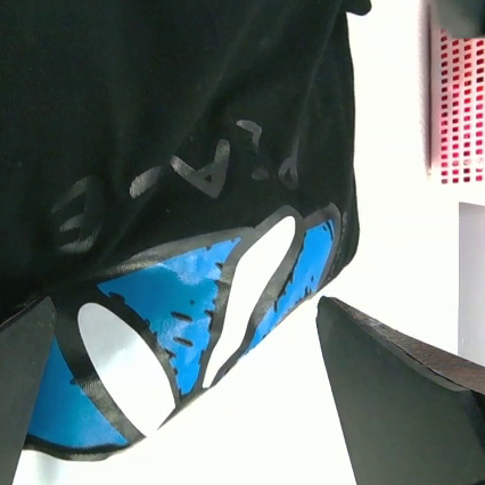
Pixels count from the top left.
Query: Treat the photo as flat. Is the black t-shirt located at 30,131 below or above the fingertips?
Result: above
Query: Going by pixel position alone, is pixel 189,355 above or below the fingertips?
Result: below
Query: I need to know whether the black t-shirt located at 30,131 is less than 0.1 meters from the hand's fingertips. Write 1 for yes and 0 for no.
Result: 1
